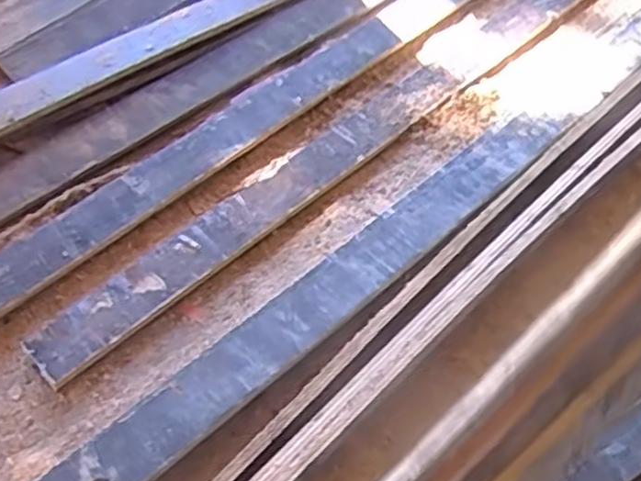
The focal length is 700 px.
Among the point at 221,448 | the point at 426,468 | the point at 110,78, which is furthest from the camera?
the point at 110,78

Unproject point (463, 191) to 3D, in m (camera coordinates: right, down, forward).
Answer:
(0.173, -0.057, 0.879)

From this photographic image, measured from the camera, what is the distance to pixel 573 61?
1073 millimetres

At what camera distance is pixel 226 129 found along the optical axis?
3.036 feet

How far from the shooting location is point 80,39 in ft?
3.19

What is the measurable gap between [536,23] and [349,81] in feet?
1.12

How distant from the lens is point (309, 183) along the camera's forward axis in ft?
2.93

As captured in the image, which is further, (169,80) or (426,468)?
(169,80)

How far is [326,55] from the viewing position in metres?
1.04

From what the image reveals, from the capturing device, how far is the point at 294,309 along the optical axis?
0.74 metres

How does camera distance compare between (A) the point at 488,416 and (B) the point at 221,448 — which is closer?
(A) the point at 488,416

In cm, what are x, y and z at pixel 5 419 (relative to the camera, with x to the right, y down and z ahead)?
(-31.2, 17.8, 67.3)

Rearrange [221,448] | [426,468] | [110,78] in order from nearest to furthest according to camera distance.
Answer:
[426,468] → [221,448] → [110,78]

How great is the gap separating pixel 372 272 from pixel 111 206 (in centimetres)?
31.3

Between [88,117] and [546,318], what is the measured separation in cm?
68.0

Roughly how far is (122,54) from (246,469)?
0.60 meters

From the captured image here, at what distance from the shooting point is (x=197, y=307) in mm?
779

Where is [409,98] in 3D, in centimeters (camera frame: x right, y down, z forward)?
(12.1, -19.3, 100.1)

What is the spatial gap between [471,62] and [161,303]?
60.2cm

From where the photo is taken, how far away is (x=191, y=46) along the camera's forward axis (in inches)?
39.75

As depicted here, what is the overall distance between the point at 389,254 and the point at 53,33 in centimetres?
55.8

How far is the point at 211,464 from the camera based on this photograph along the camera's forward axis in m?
0.65
